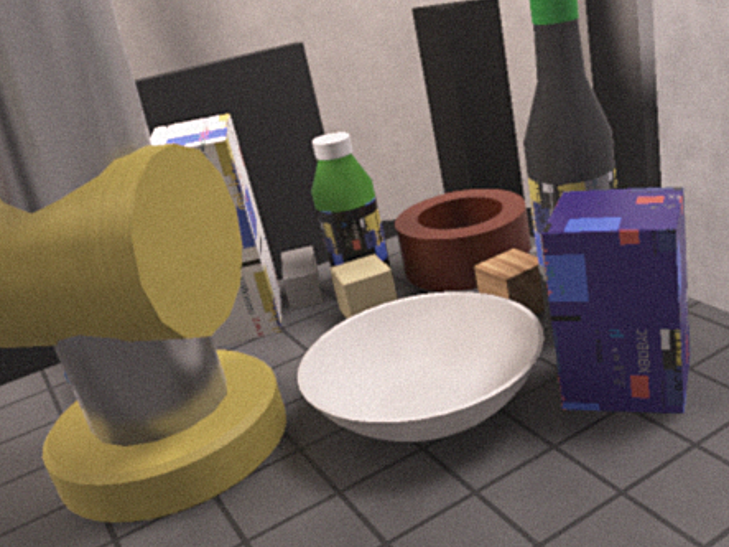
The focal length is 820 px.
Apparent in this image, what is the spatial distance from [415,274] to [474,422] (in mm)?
245

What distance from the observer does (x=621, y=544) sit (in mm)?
382

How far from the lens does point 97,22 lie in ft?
1.455

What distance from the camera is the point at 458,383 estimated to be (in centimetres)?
54.2

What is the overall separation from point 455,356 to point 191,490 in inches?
7.57

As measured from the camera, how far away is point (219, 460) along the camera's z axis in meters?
0.487

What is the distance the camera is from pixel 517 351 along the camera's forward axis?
52.8 cm

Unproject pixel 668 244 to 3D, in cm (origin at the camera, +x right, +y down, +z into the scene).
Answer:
(16.3, -1.6, 42.0)

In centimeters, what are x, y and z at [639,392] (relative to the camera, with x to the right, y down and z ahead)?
(16.3, 7.1, 46.7)

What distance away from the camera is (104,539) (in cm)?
48.4

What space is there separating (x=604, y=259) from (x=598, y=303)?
29mm

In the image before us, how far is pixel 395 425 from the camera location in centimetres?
45.2

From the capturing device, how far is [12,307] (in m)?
0.463

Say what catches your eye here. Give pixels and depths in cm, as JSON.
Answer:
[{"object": "cube", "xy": [512, 279], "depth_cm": 59.3}, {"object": "bottle", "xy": [346, 203], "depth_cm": 67.4}, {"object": "block", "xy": [362, 285], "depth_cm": 64.8}]
